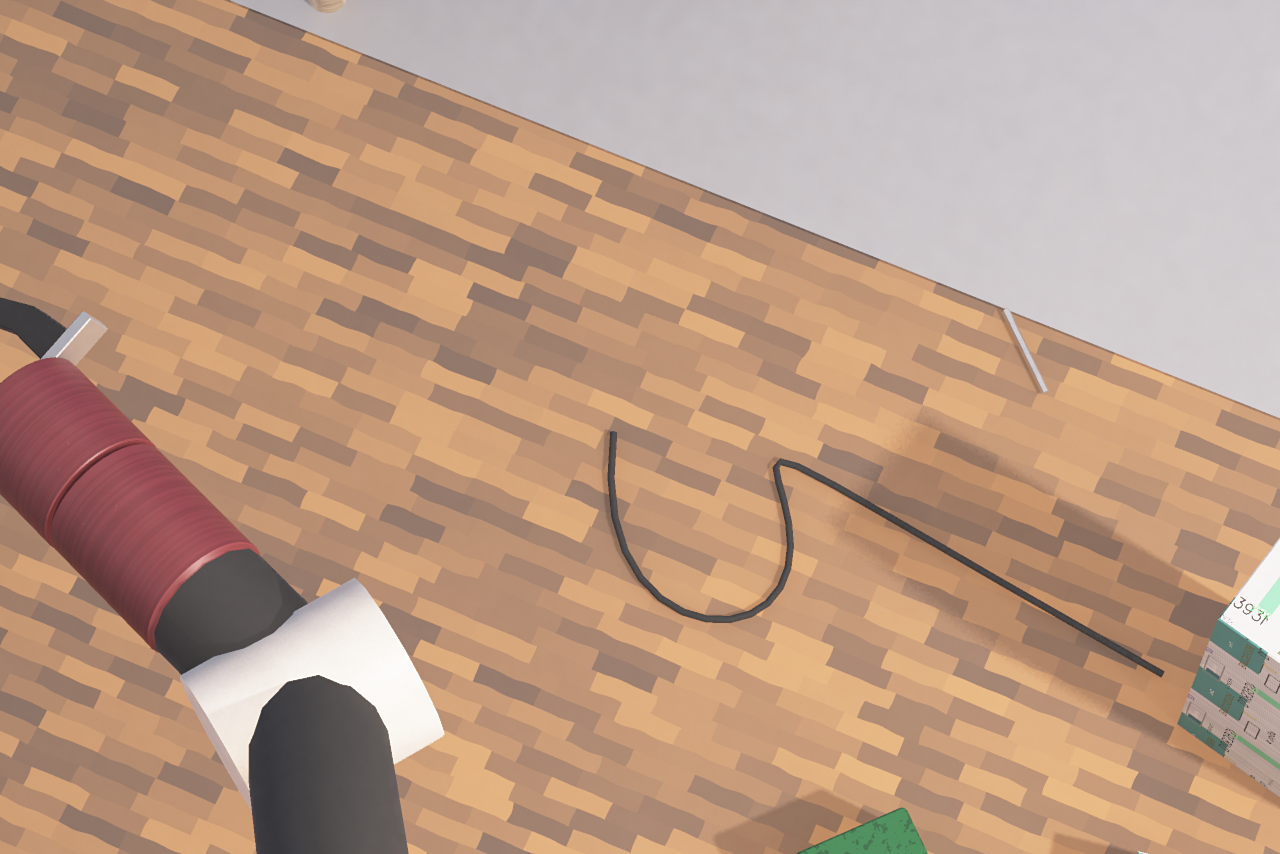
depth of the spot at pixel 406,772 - 2.12 m.
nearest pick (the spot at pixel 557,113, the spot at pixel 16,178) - The spot at pixel 16,178.
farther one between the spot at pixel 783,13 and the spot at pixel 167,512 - The spot at pixel 783,13.
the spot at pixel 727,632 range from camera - 2.15 m.
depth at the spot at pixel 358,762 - 1.76 m.
